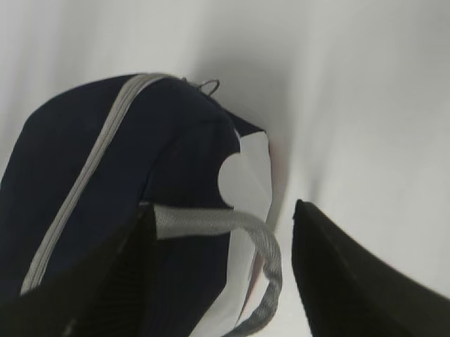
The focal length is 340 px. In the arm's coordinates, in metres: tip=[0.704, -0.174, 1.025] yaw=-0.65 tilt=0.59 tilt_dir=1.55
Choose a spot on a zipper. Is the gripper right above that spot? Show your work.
Zipper: at (139, 82)
Going straight down, the gripper lands at: (306, 189)
Gap right in the image: about -0.076 m
Gap up in the image: about 0.074 m
Image right, in the arm's axes = (cos(yaw), sin(yaw)) = (cos(-0.65), sin(-0.65)) = (0.796, -0.605)
Image up, in the arm's axes = (-sin(yaw), cos(yaw)) = (0.605, 0.796)
Move = gap right * image right + gap up * image up = -0.076 * (0.796, -0.605) + 0.074 * (0.605, 0.796) = (-0.016, 0.105) m
Target = tip + move = (0.704, -0.174) + (-0.016, 0.105) = (0.688, -0.069) m
Length of the move = sqrt((-0.016)^2 + 0.105^2) = 0.106 m
Lined up (within 0.02 m)? 0.106 >= 0.02, so no
